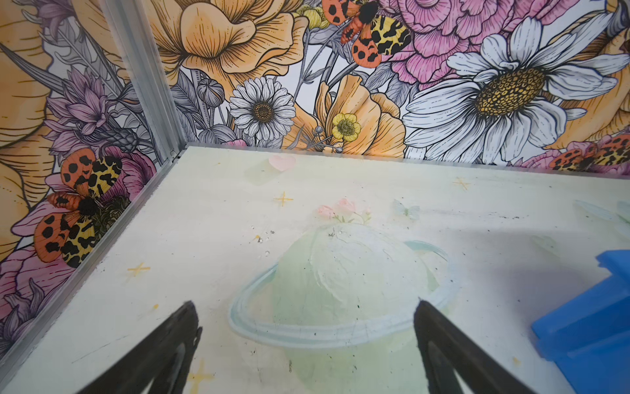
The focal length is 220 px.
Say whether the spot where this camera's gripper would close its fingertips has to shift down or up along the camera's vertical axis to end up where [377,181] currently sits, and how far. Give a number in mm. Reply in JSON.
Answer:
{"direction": "up", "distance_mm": 66}

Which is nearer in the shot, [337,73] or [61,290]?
[61,290]

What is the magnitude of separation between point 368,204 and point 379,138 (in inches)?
6.90

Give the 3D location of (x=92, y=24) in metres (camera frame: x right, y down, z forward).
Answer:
(-0.291, -0.209, 0.297)

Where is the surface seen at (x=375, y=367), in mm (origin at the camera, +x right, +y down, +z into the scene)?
(63, 155, 206)

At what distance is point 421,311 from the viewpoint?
93 mm

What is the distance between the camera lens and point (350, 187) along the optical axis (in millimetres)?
387

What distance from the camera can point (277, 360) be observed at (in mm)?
206

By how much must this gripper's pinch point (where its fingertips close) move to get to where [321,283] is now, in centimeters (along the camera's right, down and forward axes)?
(1.7, 5.2, 16.7)

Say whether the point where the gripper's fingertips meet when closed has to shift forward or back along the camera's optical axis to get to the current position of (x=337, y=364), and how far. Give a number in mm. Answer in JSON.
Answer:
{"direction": "forward", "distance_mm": 112}

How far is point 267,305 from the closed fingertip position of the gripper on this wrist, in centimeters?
16.7

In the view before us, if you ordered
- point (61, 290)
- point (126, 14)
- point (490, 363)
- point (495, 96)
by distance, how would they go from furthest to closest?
point (495, 96), point (126, 14), point (61, 290), point (490, 363)

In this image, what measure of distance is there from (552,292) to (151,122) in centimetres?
65.7

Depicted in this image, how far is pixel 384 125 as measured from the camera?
45.1 centimetres

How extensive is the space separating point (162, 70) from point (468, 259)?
0.569 metres

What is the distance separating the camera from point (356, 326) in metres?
0.230

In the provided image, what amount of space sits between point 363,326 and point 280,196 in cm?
20.8

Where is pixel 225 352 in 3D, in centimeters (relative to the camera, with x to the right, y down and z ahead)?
(-7.8, 14.3, 20.9)

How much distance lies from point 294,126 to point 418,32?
256 millimetres

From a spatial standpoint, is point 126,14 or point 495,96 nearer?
point 126,14

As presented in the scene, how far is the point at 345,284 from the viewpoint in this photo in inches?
10.30

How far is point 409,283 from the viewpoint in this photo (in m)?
0.267

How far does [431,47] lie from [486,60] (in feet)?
0.322

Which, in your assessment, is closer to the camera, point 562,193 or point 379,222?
point 379,222

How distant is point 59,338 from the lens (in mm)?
209

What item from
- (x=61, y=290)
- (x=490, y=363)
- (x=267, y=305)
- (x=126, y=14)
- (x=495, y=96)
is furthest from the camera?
(x=495, y=96)

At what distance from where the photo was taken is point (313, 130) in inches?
18.32
